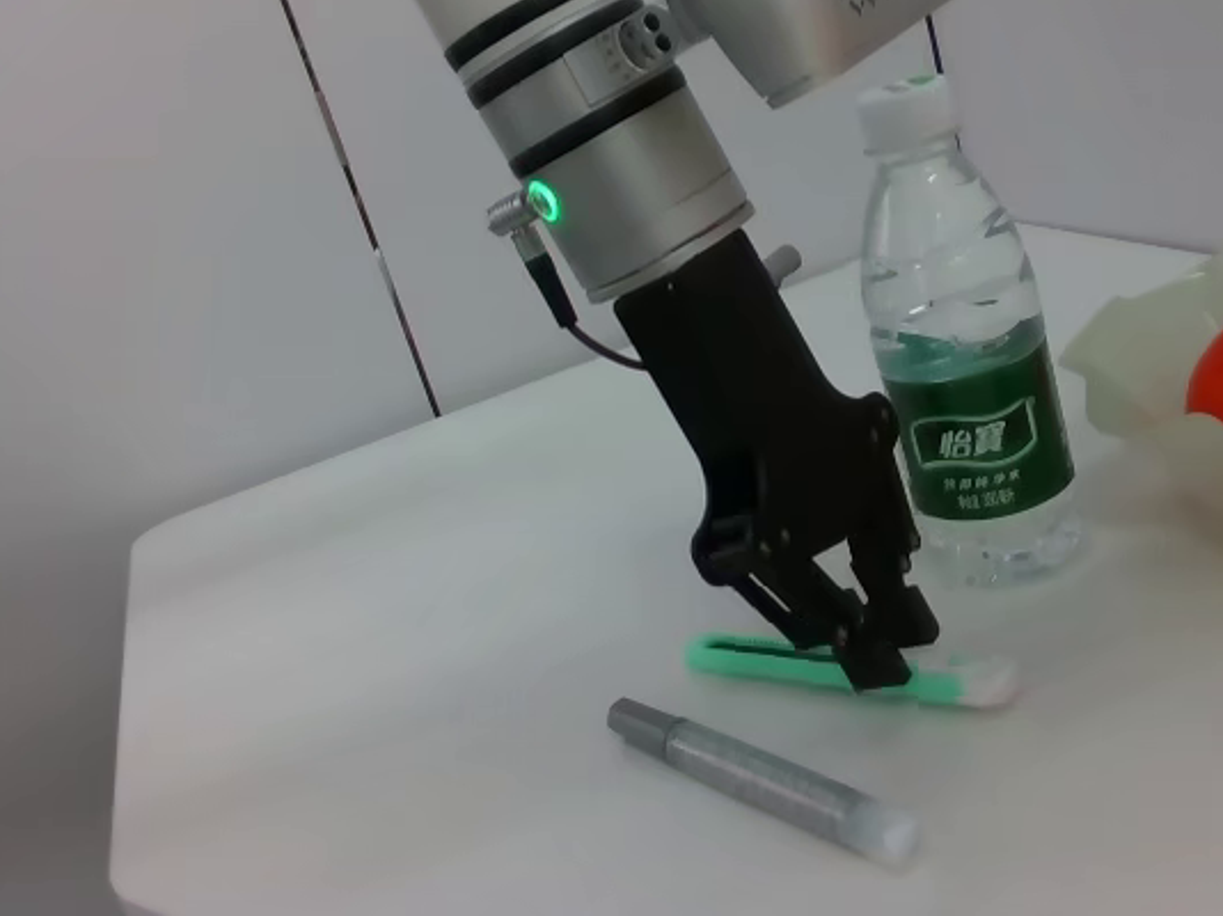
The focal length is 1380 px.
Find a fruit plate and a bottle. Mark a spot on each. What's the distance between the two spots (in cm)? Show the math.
Fruit plate: at (1139, 353), depth ≈ 54.9 cm
Bottle: at (951, 296), depth ≈ 45.8 cm
Gap in the image plane ≈ 9.1 cm
Depth gap = 54.9 - 45.8 = 9.1 cm
Total distance = √(gap in the image plane² + depth gap²) = √(9.1² + 9.1²) = 12.9 cm
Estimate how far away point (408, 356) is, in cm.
89.7
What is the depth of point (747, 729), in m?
0.46
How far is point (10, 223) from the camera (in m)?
0.80
